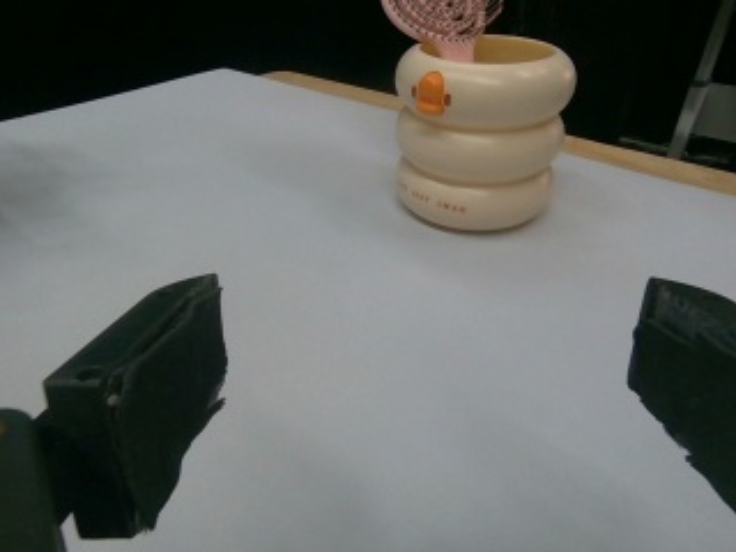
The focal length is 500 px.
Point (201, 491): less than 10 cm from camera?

No.

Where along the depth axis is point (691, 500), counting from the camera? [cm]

16.8 cm.

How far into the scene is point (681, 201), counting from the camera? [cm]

33.9 cm.

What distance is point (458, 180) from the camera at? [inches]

11.3 in.

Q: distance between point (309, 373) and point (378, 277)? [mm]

77 mm.

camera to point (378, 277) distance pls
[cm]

27.6 cm.

